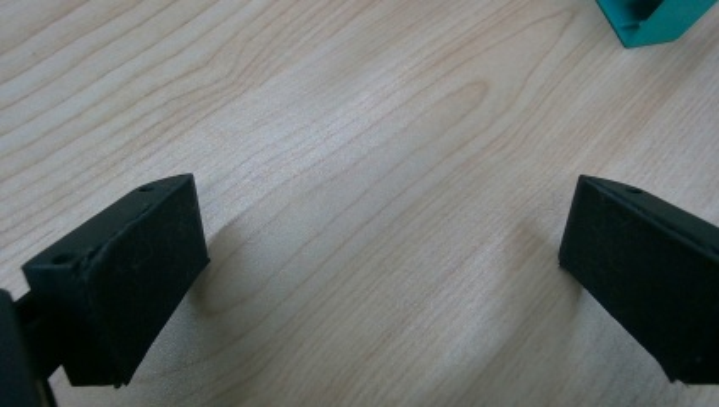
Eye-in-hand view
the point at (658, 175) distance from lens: 10.5cm.
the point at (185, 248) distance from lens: 7.2cm.
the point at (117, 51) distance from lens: 11.9cm.
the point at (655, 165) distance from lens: 10.6cm.
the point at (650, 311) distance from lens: 6.4cm.
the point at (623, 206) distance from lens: 6.7cm.
